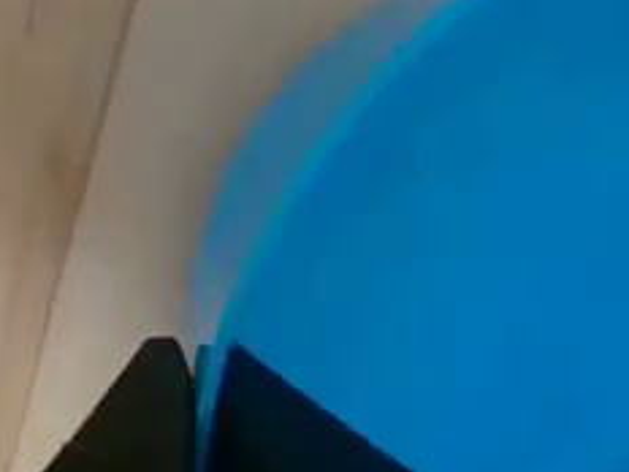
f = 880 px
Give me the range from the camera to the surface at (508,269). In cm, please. approx. 15.8 cm
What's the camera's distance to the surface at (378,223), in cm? approx. 14.2 cm
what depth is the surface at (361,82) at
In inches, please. approx. 3.7 in
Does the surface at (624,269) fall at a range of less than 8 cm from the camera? no
